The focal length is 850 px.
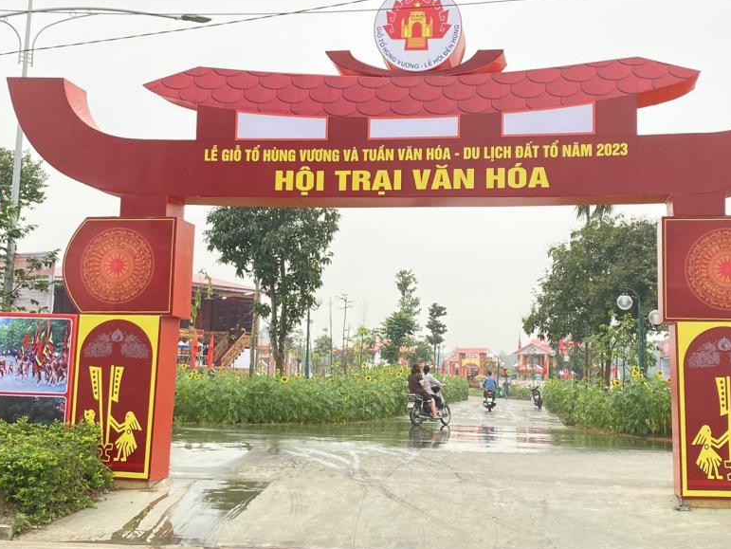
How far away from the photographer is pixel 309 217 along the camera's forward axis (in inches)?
959

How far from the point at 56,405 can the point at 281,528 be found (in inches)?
145

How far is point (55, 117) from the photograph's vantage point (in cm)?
1125

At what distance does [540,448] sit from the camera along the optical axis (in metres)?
16.3

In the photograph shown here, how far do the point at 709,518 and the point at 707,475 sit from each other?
1.86 ft

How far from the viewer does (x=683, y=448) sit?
9832 mm

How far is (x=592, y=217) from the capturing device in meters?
34.9

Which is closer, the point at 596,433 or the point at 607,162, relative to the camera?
the point at 607,162

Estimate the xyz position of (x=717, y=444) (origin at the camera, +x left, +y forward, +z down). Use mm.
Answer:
(-4065, 9759, 1958)

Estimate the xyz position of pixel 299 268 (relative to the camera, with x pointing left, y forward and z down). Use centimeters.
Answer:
(188, 2445, -17)

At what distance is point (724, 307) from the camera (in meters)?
9.91

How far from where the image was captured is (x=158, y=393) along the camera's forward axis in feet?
35.6

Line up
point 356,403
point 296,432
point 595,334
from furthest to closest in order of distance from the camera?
point 595,334 > point 356,403 > point 296,432

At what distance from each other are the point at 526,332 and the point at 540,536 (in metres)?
29.8

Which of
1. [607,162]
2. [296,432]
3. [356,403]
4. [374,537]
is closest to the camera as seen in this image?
[374,537]

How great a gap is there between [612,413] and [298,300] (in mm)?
9490

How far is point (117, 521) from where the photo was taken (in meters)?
9.21

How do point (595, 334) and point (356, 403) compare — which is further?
point (595, 334)

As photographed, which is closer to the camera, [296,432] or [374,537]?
[374,537]

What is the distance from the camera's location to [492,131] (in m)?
10.7

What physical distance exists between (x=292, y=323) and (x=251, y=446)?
10184 mm

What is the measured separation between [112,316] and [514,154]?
5.50 m

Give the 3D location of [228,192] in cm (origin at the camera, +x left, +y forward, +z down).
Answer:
(177, 1111, -108)
